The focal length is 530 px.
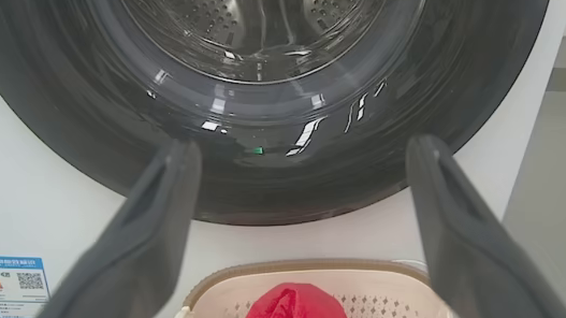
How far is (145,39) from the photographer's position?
503mm

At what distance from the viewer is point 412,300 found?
0.617 meters

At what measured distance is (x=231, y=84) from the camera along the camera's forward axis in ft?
1.748

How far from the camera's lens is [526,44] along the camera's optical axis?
1.407 ft

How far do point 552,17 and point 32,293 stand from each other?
2.107ft

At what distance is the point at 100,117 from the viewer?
1.562ft

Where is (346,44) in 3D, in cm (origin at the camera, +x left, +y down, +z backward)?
(-6.5, -11.2, -50.9)

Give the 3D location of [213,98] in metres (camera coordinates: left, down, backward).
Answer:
(0.069, -0.061, -0.531)

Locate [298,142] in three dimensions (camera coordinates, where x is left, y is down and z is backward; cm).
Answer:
(-1.7, -1.5, -50.7)

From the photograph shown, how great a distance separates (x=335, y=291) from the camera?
62.9 centimetres

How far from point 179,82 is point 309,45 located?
13.5 cm

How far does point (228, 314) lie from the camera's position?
2.030 ft

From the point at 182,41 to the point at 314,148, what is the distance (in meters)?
0.169

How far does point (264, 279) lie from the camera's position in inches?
24.04

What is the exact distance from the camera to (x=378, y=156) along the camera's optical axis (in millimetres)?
494

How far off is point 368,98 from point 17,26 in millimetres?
315

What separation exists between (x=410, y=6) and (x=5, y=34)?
13.67 inches

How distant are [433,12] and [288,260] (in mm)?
330
